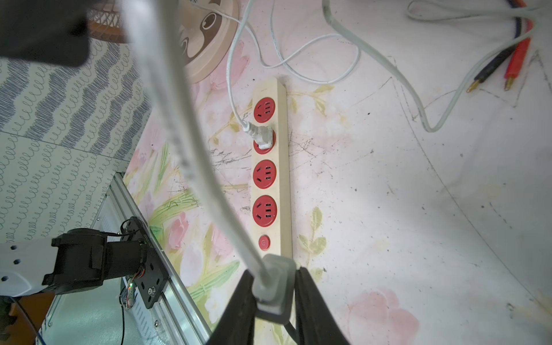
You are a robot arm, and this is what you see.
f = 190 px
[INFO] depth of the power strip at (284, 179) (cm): 26
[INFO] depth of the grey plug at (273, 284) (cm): 8
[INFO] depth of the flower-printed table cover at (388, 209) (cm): 20
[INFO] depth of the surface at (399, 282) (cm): 18
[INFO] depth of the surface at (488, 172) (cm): 17
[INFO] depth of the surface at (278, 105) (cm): 28
